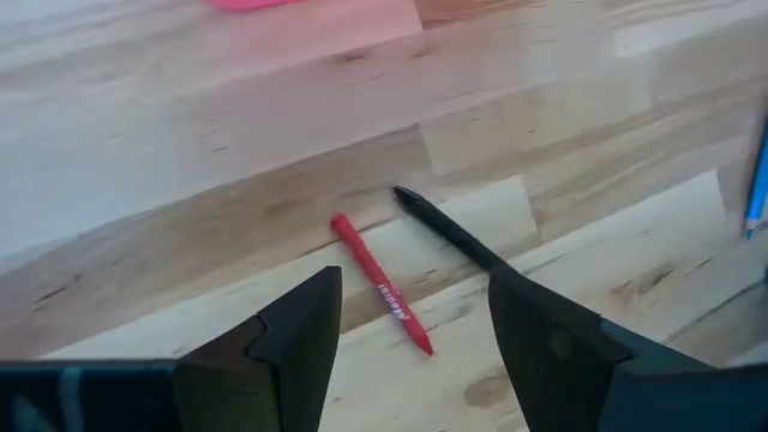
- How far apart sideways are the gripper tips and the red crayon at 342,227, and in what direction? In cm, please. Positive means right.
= -3.2
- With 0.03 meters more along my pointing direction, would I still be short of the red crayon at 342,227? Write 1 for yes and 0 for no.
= 1
